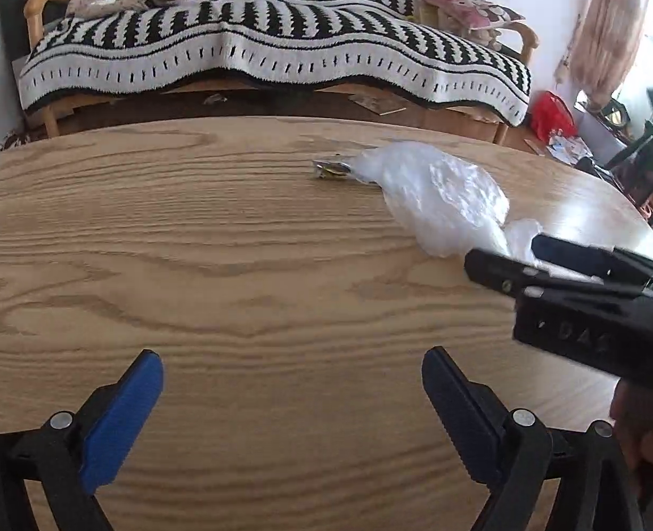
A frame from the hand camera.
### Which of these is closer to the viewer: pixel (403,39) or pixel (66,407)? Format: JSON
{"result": "pixel (66,407)"}

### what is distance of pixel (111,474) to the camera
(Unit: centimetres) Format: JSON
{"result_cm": 5.9}

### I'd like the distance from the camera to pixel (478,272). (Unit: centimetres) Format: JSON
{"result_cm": 16.1}

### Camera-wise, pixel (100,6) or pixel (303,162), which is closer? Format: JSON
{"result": "pixel (303,162)"}

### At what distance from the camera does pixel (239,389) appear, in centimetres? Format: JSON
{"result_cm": 13.5}

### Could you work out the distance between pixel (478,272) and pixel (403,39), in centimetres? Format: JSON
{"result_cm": 85.3}

